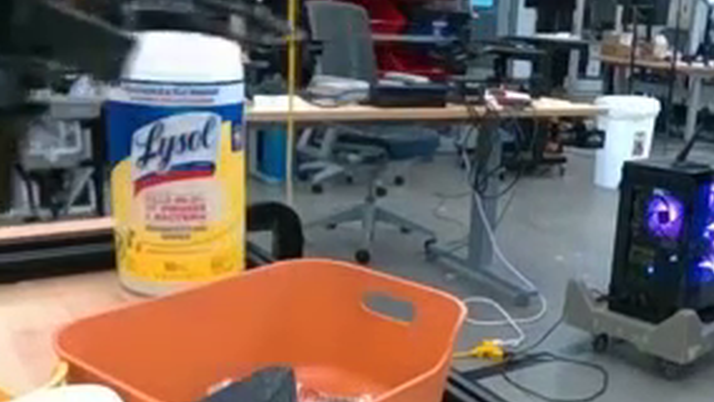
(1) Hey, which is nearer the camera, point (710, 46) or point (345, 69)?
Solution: point (345, 69)
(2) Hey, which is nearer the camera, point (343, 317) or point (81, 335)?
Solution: point (81, 335)
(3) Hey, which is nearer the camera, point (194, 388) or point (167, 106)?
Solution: point (194, 388)
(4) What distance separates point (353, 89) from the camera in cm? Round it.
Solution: approx. 295 centimeters
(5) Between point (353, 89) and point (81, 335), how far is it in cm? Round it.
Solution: approx. 254 centimeters
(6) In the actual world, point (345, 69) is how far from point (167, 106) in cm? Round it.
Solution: approx. 259 centimeters
